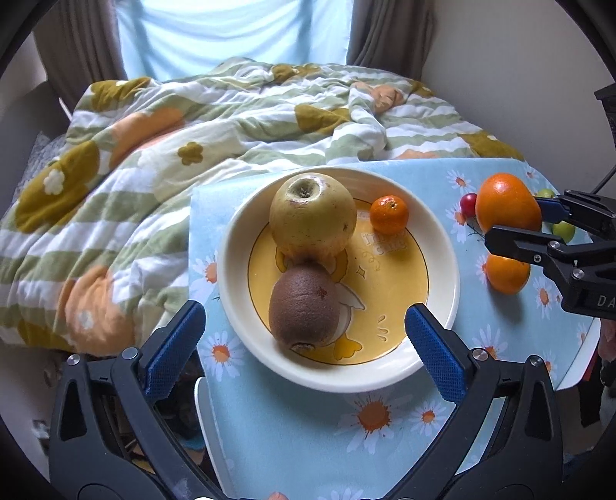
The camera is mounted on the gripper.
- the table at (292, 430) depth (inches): 5
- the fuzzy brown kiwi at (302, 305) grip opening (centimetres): 5
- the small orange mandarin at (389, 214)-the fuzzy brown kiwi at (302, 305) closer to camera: fuzzy brown kiwi
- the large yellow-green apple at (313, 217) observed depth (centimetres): 16
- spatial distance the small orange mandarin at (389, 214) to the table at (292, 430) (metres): 0.20
